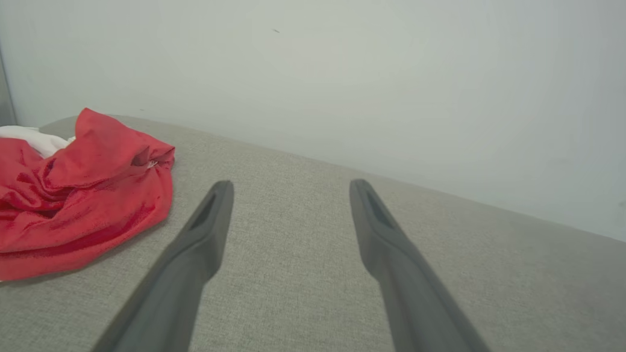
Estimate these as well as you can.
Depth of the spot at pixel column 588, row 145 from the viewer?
61.0 cm
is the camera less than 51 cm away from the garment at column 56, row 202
Yep
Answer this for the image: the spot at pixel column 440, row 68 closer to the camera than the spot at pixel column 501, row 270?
Nope
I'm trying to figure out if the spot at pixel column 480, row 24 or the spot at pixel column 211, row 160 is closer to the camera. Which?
The spot at pixel column 211, row 160
